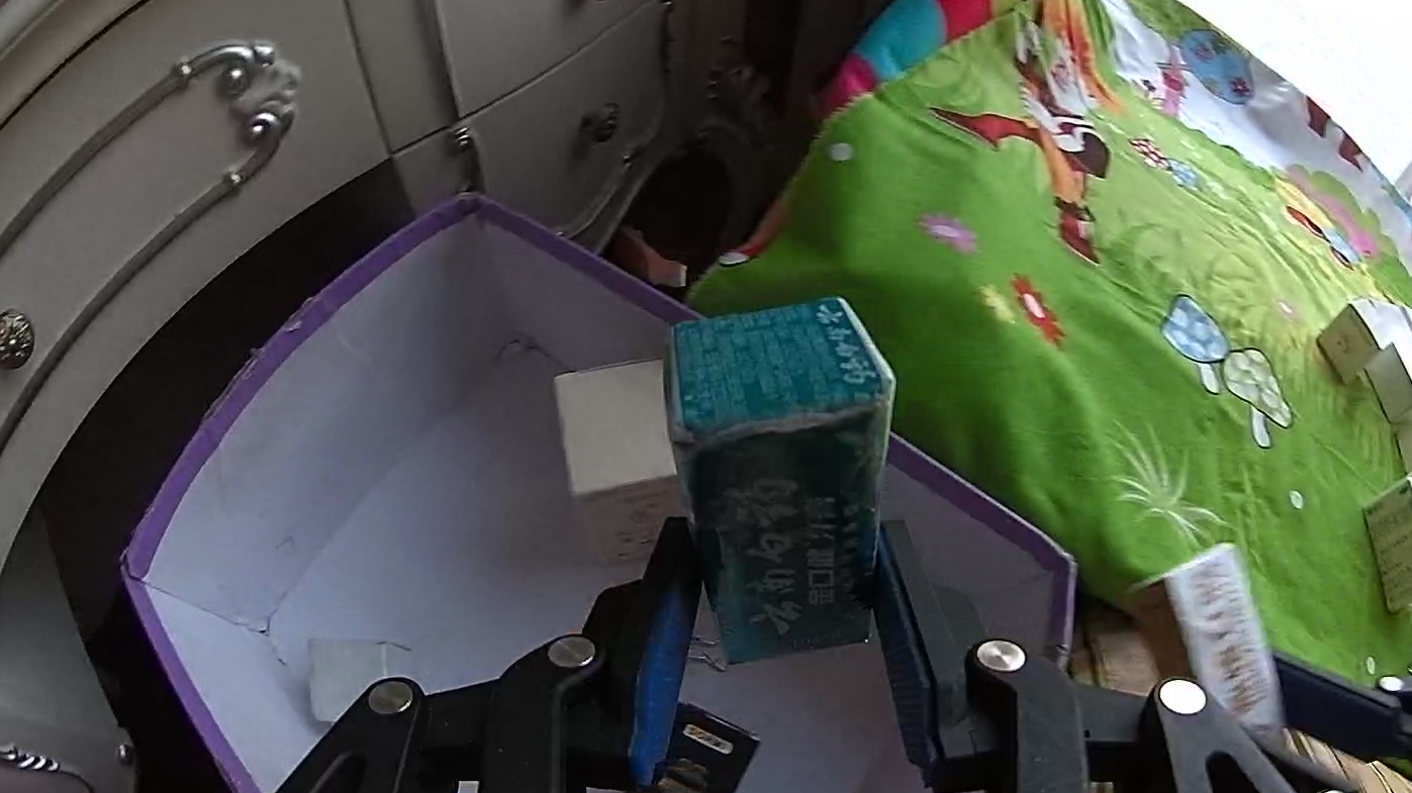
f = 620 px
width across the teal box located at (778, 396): 0.03 meters
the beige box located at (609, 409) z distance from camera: 0.22 meters
